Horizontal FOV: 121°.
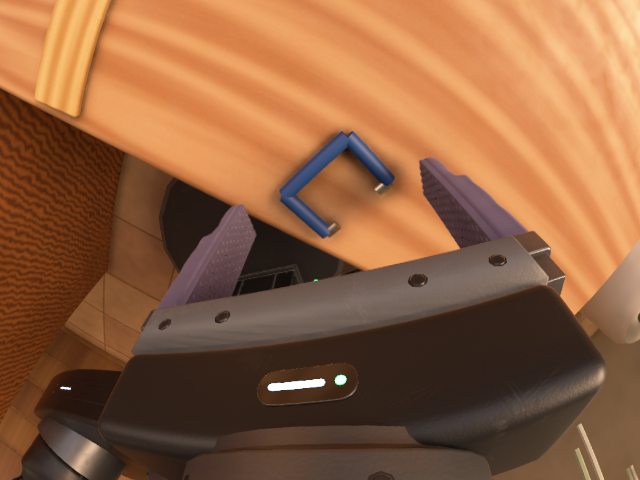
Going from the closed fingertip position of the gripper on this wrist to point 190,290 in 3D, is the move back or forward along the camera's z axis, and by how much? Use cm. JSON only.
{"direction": "back", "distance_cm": 7.0}

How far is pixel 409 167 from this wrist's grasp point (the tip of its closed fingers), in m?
0.056

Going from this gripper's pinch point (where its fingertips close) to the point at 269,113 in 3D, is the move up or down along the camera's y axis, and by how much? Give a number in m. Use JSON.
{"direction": "up", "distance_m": 0.053}

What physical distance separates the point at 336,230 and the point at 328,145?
0.059m

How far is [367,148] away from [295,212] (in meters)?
0.063

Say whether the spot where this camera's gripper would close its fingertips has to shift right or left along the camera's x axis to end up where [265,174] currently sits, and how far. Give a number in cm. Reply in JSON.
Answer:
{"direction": "left", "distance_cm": 4.4}

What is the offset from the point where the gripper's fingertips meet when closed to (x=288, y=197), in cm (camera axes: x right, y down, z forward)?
(-2.8, -0.2, 1.0)

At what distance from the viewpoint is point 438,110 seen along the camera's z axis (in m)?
0.168

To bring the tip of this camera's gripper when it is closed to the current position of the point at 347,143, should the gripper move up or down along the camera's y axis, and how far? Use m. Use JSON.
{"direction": "up", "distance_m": 0.032}

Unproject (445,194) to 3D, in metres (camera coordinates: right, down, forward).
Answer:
(0.057, -0.021, 0.129)

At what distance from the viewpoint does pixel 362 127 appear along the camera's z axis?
0.582ft

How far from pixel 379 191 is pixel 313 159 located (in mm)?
47

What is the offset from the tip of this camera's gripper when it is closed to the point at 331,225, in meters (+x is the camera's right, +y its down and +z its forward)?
(0.000, 0.016, 0.022)

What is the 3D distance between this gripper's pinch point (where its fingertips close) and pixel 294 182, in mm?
27

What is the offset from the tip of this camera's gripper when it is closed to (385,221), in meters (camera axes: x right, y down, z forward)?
(0.038, 0.012, 0.027)

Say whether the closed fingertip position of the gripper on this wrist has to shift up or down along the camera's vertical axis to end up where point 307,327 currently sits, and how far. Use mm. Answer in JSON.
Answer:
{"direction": "down", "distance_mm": 45}

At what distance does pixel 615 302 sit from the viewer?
2.865 ft

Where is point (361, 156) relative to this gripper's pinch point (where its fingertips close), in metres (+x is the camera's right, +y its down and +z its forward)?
(0.017, -0.025, -0.006)

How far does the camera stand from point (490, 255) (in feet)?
0.218

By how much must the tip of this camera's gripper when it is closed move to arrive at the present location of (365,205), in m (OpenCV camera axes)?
(0.023, 0.002, 0.021)
